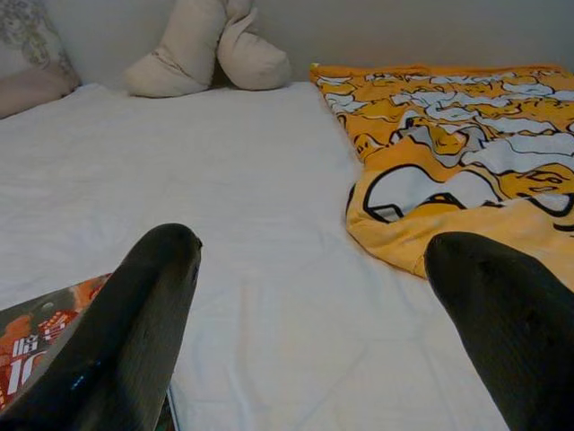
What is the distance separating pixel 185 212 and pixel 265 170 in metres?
0.151

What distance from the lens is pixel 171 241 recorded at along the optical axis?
0.089m

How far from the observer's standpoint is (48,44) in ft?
3.696

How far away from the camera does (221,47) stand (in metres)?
1.027

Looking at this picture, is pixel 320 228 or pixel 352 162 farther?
pixel 352 162

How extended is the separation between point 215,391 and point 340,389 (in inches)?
3.09

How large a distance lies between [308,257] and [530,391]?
0.931 feet

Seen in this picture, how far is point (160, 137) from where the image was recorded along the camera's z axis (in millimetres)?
699

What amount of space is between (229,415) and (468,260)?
0.188m

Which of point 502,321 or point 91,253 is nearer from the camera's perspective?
point 502,321

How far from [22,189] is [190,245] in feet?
1.812

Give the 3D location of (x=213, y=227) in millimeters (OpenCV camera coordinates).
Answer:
(-82, 14, 408)

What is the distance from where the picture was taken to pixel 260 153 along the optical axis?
23.94 inches

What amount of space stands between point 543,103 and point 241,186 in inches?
25.78

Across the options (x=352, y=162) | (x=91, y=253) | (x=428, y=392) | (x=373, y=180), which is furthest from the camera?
(x=352, y=162)

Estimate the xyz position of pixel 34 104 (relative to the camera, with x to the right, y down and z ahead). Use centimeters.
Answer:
(-69.9, -30.9, 101.4)

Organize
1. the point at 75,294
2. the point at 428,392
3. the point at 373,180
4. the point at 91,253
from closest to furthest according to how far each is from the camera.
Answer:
the point at 428,392
the point at 75,294
the point at 91,253
the point at 373,180

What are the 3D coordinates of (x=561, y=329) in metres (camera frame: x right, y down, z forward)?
(0.045, 0.019, 0.061)

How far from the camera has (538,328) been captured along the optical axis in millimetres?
64

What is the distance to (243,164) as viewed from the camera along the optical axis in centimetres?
56.6

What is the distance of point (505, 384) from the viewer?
7.4 centimetres

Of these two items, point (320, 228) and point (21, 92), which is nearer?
point (320, 228)

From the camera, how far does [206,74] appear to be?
106.1 centimetres
